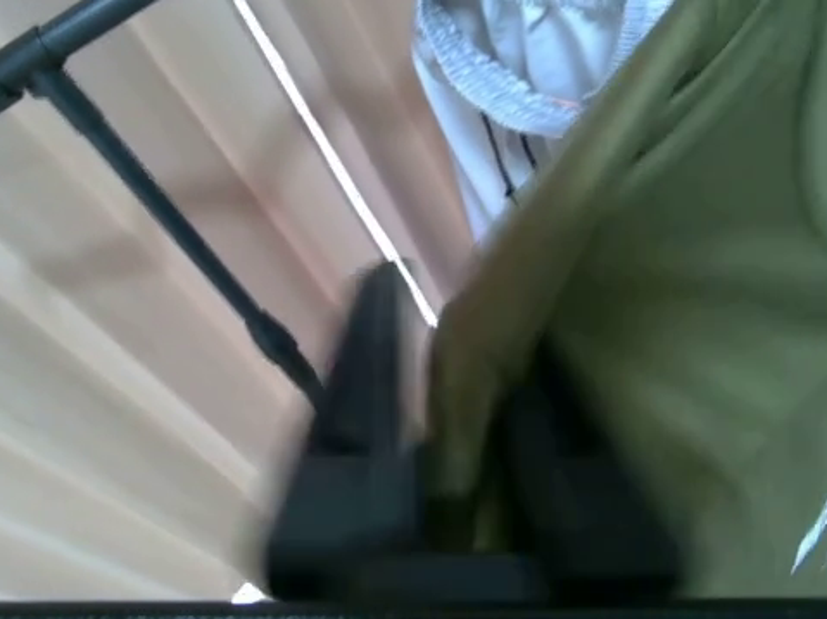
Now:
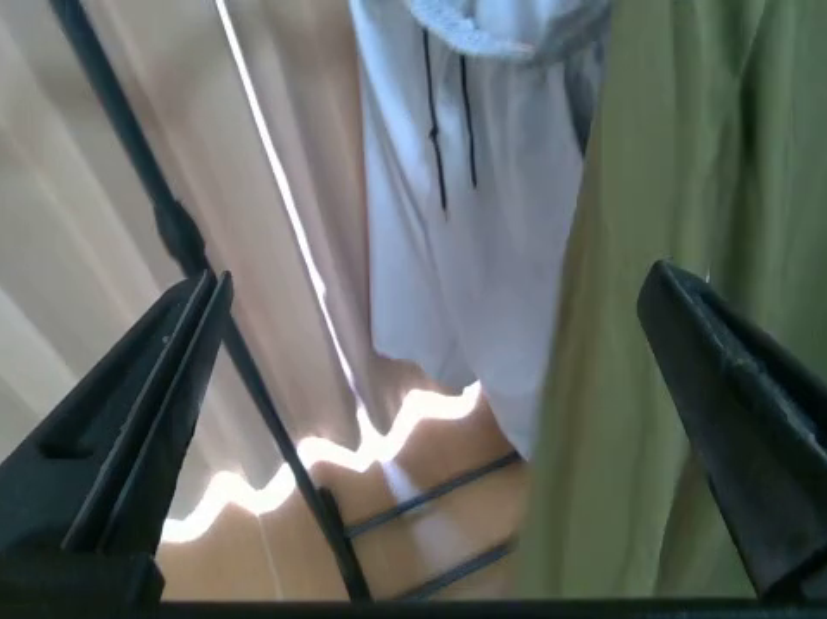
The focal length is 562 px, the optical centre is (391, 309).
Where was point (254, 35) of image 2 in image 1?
[329, 115]
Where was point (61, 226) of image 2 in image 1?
[193, 311]
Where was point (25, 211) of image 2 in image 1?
[163, 303]
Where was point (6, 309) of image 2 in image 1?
[164, 382]
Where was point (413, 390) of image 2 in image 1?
hidden
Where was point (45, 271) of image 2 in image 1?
[188, 348]
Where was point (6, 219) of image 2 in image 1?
[150, 312]
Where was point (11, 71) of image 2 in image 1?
[131, 194]
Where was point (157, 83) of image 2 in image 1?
[250, 176]
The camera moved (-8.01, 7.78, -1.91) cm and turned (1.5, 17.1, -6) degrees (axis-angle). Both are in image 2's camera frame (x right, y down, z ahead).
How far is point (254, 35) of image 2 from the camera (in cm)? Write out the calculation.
Same point in image 1: (329, 115)
Lens distortion: small
Corrected for the turn = (329, 115) rotated by (-1.5, -17.1, 6) degrees = (172, 102)
Parallax in x = 172 − 254 = -82 px
Pixels from centre = 172 − 391 = -219 px
Depth = (focal length × move right − pixels from centre × move ahead) / parallax = (562 × (-8.01) − (-219) × (-1.91)) / (-82) = (-4501.62 − 418.29) / (-82) = -4919.91 / (-82) = 60.0 cm
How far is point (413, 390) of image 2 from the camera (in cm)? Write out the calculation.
Same point in image 1: hidden, so can't triangulate
Depth by eye ≈ 110.2 cm
